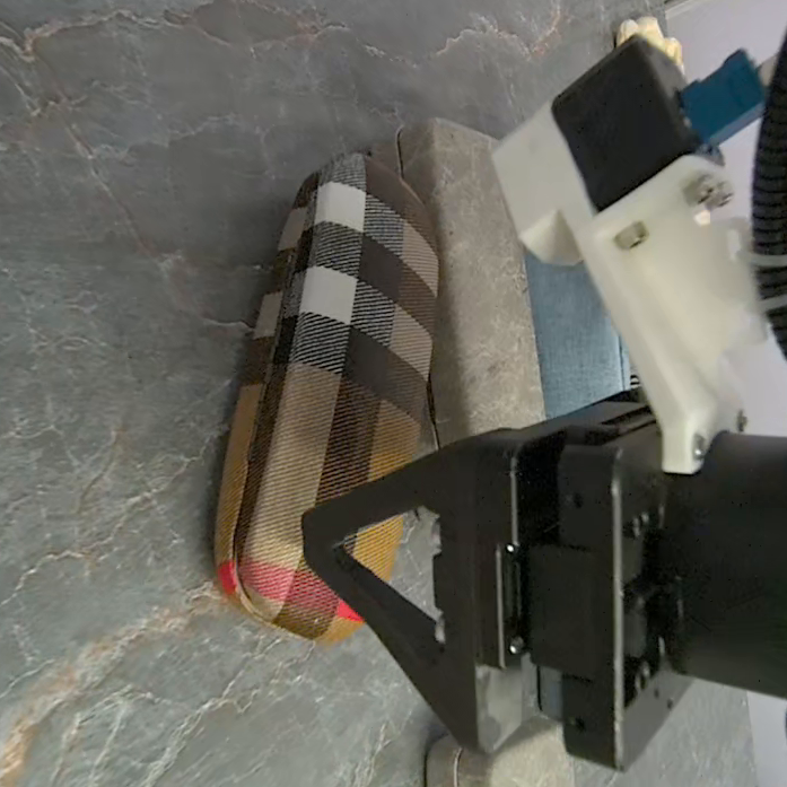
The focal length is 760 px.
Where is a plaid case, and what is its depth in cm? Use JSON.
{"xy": [331, 419], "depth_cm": 24.2}
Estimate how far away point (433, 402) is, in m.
0.316
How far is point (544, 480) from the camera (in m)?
0.153
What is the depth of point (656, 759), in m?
0.491
